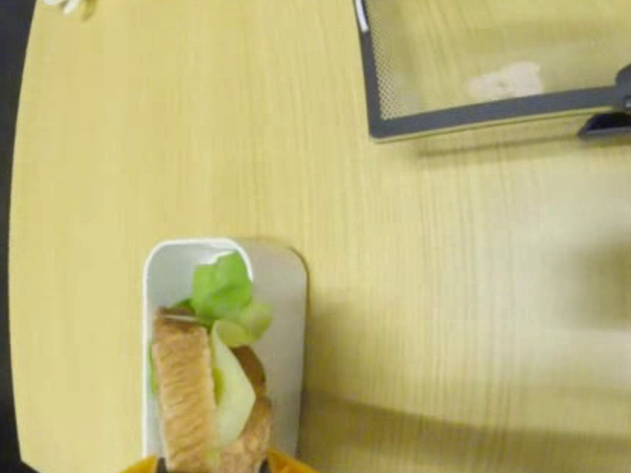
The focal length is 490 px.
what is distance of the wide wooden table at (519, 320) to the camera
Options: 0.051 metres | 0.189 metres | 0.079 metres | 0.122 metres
0.189 metres
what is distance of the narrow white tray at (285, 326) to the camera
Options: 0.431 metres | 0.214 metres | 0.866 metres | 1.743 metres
0.214 metres
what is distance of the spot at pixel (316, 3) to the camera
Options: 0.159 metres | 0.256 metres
0.256 metres
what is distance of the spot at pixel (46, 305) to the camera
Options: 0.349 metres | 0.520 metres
0.349 metres
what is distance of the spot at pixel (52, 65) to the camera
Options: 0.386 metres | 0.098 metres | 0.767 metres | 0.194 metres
0.386 metres
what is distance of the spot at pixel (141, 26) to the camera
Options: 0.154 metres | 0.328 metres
0.328 metres
